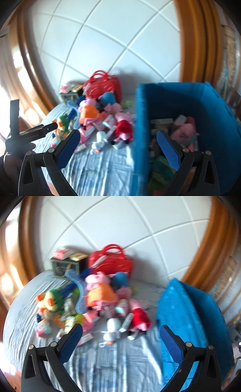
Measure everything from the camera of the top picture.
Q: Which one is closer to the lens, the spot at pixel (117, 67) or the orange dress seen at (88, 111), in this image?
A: the orange dress seen at (88, 111)
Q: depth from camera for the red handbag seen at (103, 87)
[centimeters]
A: 59.2cm
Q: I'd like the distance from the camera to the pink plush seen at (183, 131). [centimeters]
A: 30.8cm
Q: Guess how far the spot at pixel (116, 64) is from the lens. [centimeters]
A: 59.7cm
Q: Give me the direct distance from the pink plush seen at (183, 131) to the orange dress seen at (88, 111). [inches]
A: 19.4in
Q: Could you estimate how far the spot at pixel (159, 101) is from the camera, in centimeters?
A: 41.7cm
